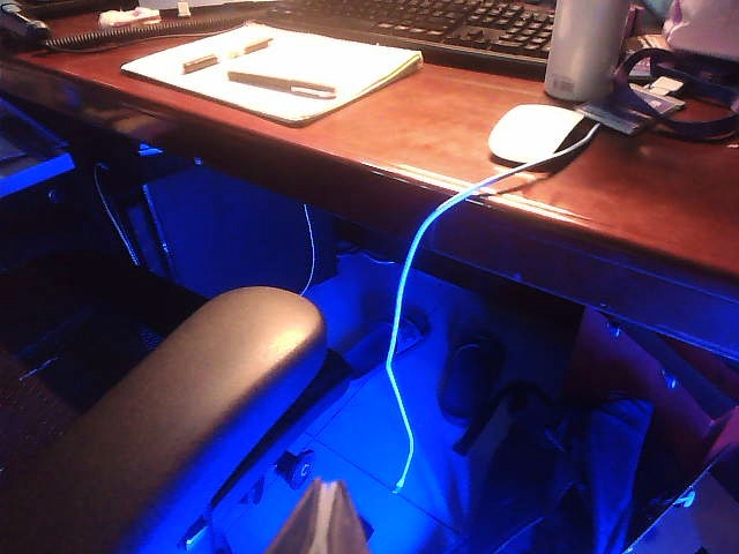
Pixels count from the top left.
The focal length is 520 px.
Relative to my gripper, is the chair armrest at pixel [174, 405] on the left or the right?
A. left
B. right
A.
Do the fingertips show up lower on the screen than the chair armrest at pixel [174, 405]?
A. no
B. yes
B.
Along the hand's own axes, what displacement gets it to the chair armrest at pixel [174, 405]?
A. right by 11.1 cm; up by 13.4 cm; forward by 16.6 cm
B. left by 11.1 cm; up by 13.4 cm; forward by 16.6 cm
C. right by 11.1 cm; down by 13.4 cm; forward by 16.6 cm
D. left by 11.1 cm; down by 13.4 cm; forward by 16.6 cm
D.
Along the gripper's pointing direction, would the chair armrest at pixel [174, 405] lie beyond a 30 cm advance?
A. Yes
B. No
B.
